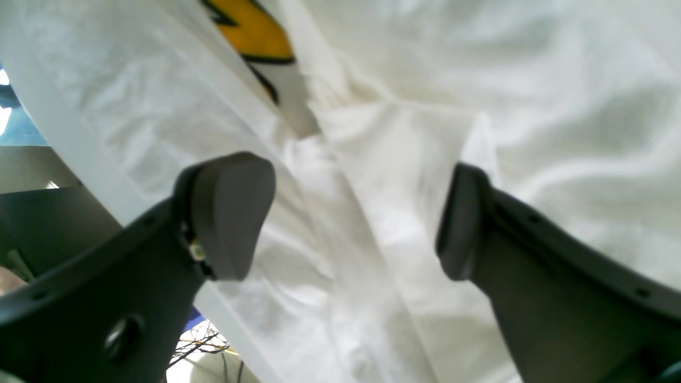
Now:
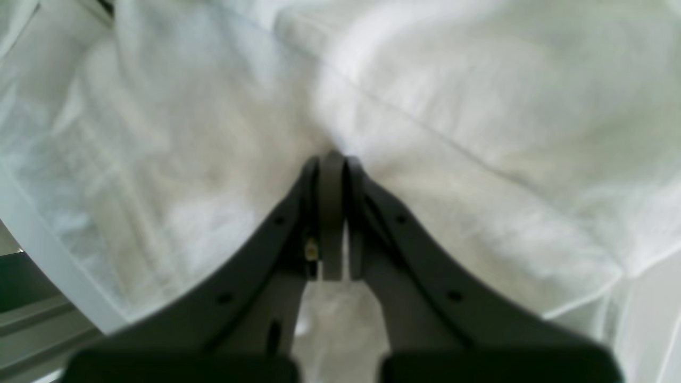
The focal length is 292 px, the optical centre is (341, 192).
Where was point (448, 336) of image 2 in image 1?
on the gripper
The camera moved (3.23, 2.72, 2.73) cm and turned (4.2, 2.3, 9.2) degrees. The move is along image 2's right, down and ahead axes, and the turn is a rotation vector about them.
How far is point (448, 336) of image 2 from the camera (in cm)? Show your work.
Same point in image 1: it moves with the camera, so can't triangulate
Depth ~ 5.3 cm
